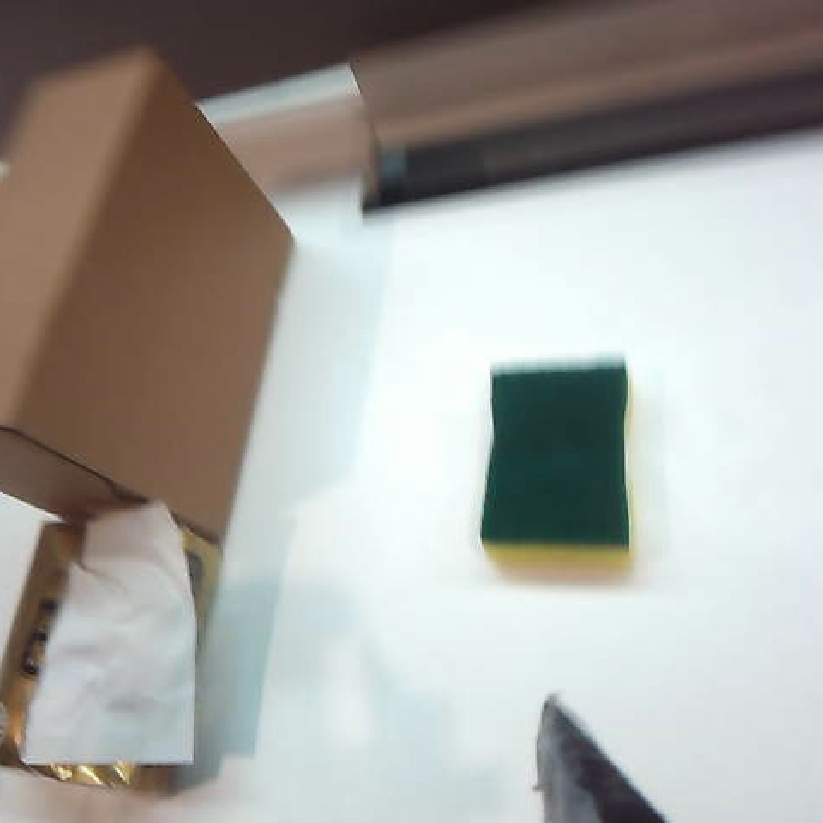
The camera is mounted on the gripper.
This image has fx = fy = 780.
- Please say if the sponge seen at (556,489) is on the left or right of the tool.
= right
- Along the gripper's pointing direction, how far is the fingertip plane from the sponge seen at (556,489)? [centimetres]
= 24.6
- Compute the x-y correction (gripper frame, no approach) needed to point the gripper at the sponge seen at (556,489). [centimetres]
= 10.9 right; 15.2 down
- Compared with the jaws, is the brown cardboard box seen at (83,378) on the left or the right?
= left
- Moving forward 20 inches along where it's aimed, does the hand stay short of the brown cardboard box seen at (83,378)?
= no
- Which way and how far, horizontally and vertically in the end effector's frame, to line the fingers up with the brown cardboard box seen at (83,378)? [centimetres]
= 12.1 left; 10.1 down
